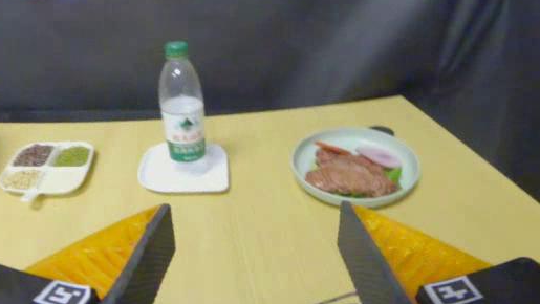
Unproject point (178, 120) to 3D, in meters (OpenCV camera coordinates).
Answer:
(-0.130, -0.049, 0.477)

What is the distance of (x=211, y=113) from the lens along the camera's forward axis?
0.819m

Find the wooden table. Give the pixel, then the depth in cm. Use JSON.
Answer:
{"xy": [255, 273], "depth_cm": 37.3}

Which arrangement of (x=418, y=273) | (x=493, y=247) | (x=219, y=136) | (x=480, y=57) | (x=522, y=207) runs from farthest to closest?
(x=480, y=57) > (x=219, y=136) > (x=522, y=207) > (x=493, y=247) > (x=418, y=273)

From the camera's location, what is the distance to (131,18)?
653mm

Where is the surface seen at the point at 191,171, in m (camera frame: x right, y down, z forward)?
(-0.122, 0.038, 0.533)

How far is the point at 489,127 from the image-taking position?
0.890 m

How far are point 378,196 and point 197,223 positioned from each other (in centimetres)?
24.8

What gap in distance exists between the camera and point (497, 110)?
85.4 cm

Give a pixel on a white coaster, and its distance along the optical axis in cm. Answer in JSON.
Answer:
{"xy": [184, 176], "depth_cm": 53.0}

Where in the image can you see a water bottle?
(182, 105)

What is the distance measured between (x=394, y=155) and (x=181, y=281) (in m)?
0.408

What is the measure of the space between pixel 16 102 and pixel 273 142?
2.216 feet

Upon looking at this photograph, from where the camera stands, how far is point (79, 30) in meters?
0.645

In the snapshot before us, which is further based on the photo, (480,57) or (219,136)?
(480,57)

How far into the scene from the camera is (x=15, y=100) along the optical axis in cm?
71.1

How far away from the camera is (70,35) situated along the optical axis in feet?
2.119

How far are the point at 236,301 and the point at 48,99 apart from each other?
2.369ft

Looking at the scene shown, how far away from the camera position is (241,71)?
77.7 cm
